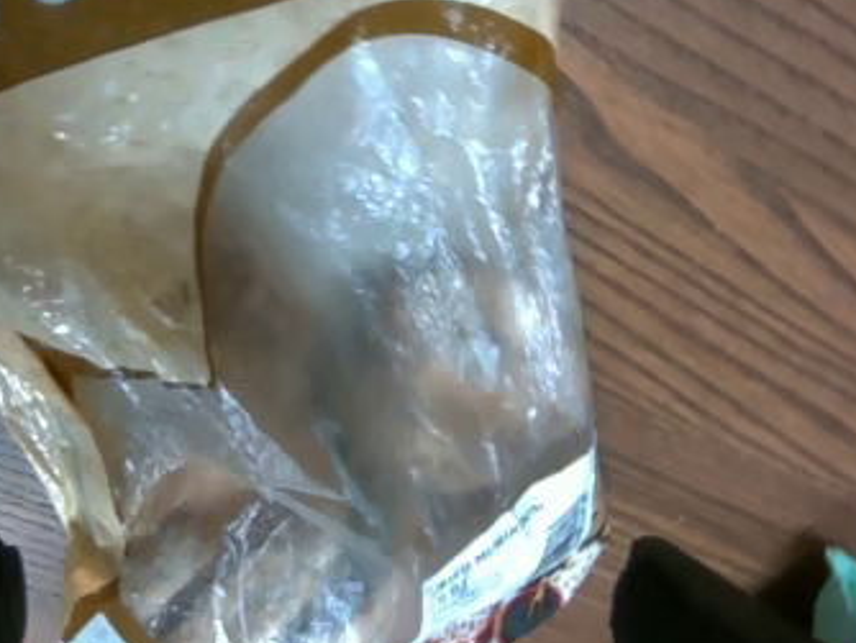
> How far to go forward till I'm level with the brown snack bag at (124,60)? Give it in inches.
1.8
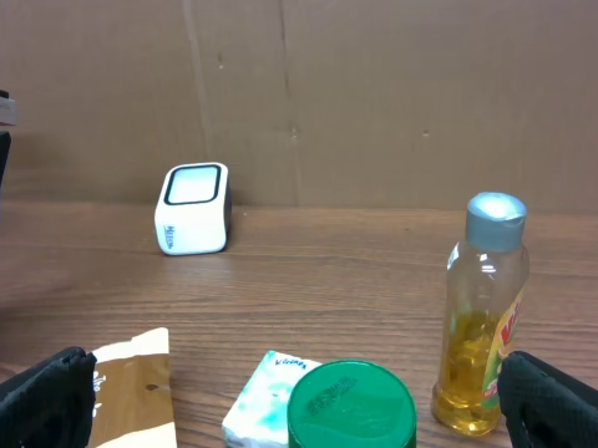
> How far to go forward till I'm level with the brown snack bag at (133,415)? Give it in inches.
3.6
